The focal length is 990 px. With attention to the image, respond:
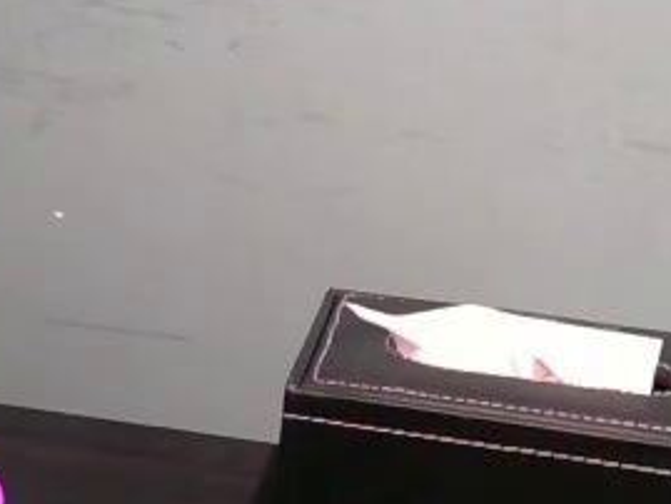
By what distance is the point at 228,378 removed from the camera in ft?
2.556

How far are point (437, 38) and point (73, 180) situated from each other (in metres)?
0.286

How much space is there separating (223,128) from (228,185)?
0.042 metres

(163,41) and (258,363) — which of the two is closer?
(163,41)

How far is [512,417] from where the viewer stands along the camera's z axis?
0.334 meters

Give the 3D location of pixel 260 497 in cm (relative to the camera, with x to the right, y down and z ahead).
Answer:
(-3.5, 11.5, 45.0)

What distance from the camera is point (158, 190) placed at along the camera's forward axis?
750 mm

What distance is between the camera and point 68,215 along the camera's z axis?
761 millimetres

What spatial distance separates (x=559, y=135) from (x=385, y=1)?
15.0 centimetres

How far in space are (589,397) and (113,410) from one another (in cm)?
52.2

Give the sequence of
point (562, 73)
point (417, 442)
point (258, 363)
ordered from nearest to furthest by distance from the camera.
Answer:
point (417, 442)
point (562, 73)
point (258, 363)

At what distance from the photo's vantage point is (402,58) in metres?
0.711

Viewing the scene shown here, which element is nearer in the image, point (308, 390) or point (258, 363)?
point (308, 390)

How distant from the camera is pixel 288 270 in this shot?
75.3cm

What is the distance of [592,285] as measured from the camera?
2.412 feet

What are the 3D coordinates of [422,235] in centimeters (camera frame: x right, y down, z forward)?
(6.1, -1.0, 73.8)

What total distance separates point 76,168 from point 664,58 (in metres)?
0.419

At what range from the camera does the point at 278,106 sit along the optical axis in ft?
2.382

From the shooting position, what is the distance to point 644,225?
2.369 feet

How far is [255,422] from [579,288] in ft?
0.877

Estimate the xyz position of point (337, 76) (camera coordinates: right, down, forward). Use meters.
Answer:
(-0.001, -0.120, 0.718)

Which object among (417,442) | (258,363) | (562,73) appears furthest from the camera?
(258,363)
